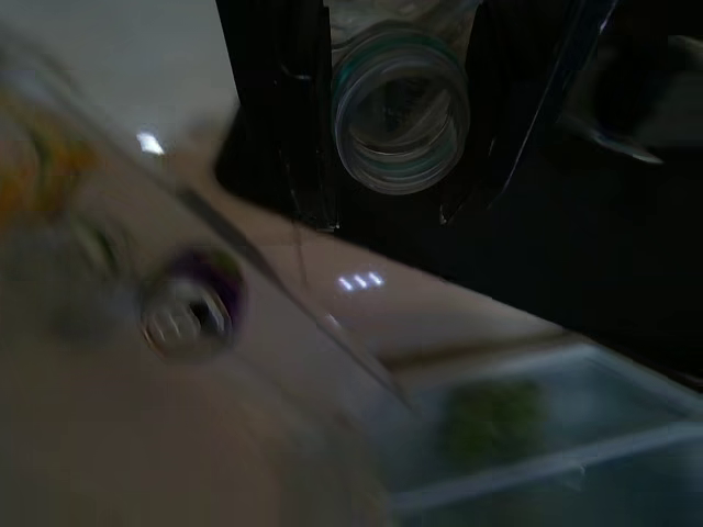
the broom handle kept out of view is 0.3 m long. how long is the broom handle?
0.3 m
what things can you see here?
black gripper, clear round container, purple can, blurry green thing, pale bin, blurry orange thing
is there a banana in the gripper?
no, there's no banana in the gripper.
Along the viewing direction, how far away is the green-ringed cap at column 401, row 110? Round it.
8cm
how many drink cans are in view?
just one
